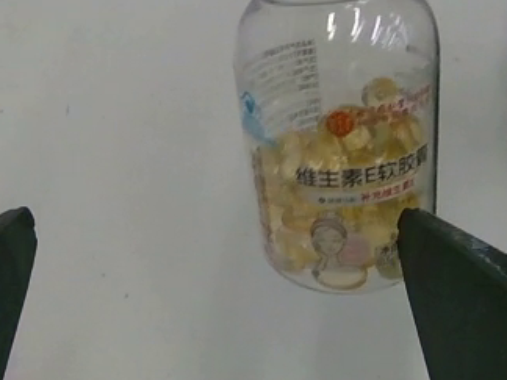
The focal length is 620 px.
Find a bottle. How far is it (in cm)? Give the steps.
Pixel: (337, 49)
Edges: (238, 94), (435, 94)
Apparent span = 435 - 238 = 197 px
Actual span ≈ 4.6 cm
Depth = focal length × actual span / apparent span = 620 × 4.6 / 197 = 14.5 cm
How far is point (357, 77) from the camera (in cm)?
13.6
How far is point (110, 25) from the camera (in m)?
0.566
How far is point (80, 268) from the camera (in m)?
0.425
